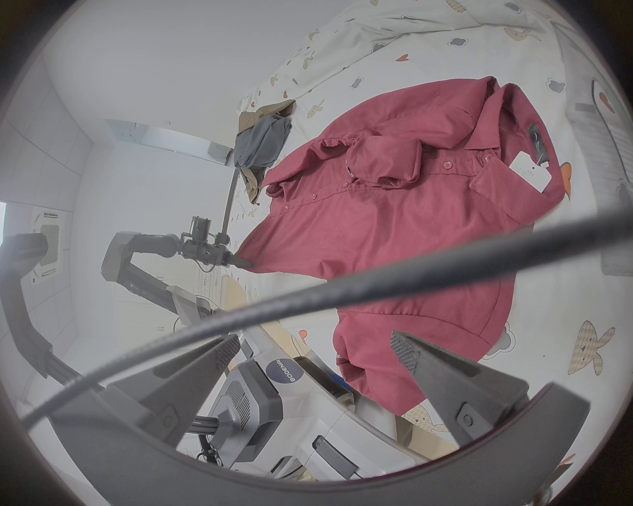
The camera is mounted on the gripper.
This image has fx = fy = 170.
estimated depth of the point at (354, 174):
25 cm.
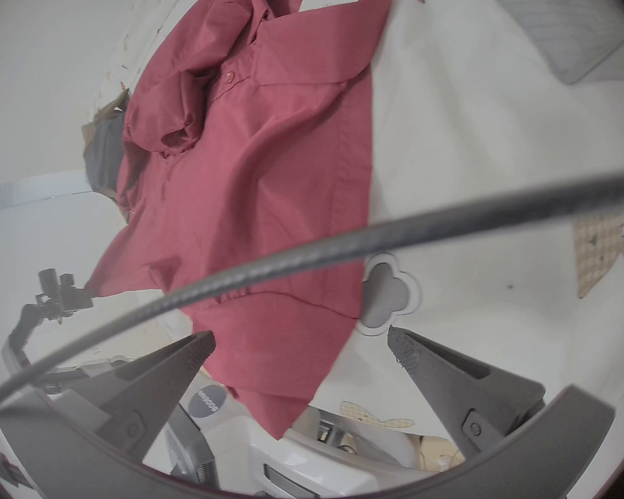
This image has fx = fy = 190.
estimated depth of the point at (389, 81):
8 cm.
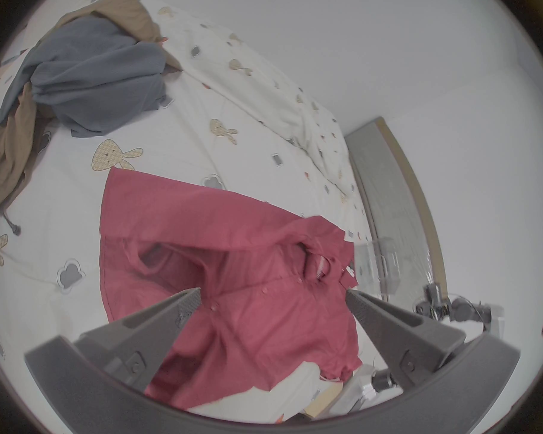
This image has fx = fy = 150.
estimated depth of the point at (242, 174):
34 cm.
